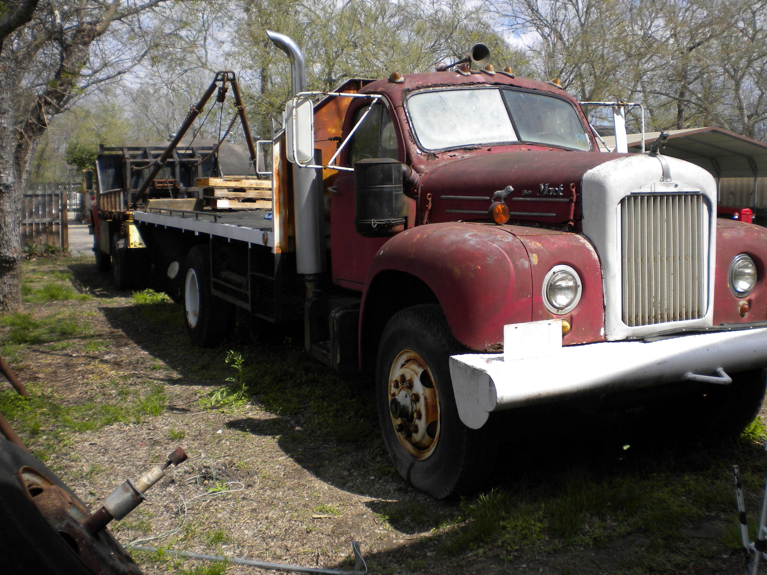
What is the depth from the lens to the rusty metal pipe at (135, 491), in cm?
207.2
